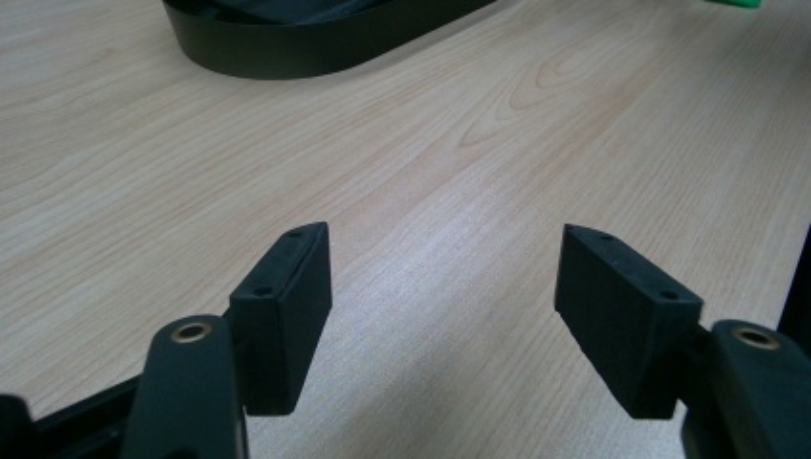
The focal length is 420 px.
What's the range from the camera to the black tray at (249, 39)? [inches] The black tray at (249, 39) sits about 8.7 inches away.
